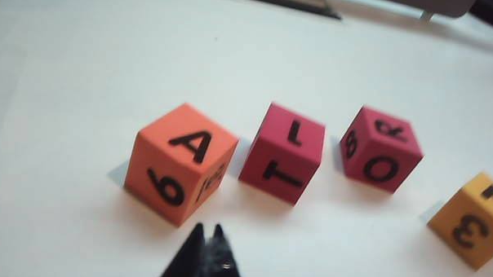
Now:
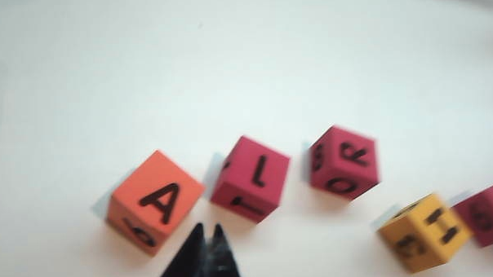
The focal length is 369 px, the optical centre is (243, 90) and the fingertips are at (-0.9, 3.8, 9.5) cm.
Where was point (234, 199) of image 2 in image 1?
[268, 166]
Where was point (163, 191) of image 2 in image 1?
[195, 135]
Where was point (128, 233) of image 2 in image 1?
[151, 194]
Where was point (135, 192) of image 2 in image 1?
[164, 133]
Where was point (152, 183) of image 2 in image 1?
[182, 128]
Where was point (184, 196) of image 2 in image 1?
[217, 143]
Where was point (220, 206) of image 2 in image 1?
[249, 185]
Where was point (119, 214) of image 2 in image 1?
[145, 161]
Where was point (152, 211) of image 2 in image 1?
[183, 151]
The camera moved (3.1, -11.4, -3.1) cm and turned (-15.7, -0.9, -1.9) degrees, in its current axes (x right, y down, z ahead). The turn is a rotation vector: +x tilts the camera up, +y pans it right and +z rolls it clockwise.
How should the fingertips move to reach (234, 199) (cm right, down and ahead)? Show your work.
Same point in image 1: (268, 166)
Lens distortion: small
Without the rotation = (268, 166) rotated by (15.7, 0.9, 1.9) degrees = (273, 65)
Shift in y = 65 − 199 = -134 px
Pixels from centre = 65 − 90 = -25 px
Depth = (focal length × move down − pixels from centre × move ahead) ÷ shift = (369 × (-11.4) − (-25) × (-3.1)) ÷ (-134) = (-4206.6 − 77.5) ÷ (-134) = -4284.1 ÷ (-134) = 32.0 cm
Right of the camera = (x − centre x) × depth ÷ focal length = (234 − 243) × 32.0 ÷ 369 = -0.8 cm
Down from the camera = (y − centre y) × depth ÷ focal length = (199 − 90) × 32.0 ÷ 369 = 9.5 cm
From the fingertips = (right, down, depth) − fingertips = (-0.8, 9.5, 32.0) − (-0.9, 3.8, 9.5) = (0.1, 5.7, 22.5) cm
Between the fingers? no
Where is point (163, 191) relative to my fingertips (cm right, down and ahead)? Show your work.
Same point in image 1: (195, 135)
Lens distortion: small
Without the rotation = (195, 135) rotated by (15.7, 0.9, 1.9) degrees = (201, 32)
Shift in y = 32 − 191 = -159 px
Pixels from centre = 32 − 90 = -58 px
Depth = (focal length × move down − pixels from centre × move ahead) ÷ shift = (369 × (-11.4) − (-58) × (-3.1)) ÷ (-159) = (-4206.6 − 179.8) ÷ (-159) = -4386.4 ÷ (-159) = 27.6 cm
Right of the camera = (x − centre x) × depth ÷ focal length = (163 − 243) × 27.6 ÷ 369 = -6.0 cm
Down from the camera = (y − centre y) × depth ÷ focal length = (191 − 90) × 27.6 ÷ 369 = 7.6 cm
From the fingertips = (right, down, depth) − fingertips = (-6.0, 7.6, 27.6) − (-0.9, 3.8, 9.5) = (-5.1, 3.8, 18.1) cm
Between the fingers? no
